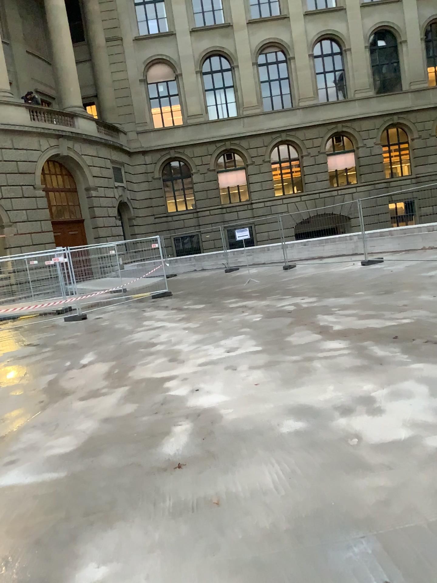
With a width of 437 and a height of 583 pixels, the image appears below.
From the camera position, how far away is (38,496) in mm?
3074

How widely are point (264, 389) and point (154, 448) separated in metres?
1.36

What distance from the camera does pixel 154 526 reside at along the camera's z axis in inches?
100

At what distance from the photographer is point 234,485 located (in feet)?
9.32

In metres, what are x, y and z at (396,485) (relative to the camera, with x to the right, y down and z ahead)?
(0.95, 1.07, 2.58)

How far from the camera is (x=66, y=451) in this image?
3.75m

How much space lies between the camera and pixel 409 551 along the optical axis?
207cm

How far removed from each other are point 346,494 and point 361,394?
1.52m

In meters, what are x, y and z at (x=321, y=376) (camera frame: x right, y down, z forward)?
(1.00, 0.87, 4.66)

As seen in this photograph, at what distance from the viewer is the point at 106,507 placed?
9.22 ft

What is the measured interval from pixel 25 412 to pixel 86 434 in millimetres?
1218

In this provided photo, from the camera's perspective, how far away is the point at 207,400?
14.6 feet

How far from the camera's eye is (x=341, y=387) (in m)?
4.23

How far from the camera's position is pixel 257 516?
8.15 ft

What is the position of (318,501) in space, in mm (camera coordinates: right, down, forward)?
(532, 1134, 2539)

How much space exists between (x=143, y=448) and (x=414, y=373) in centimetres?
242
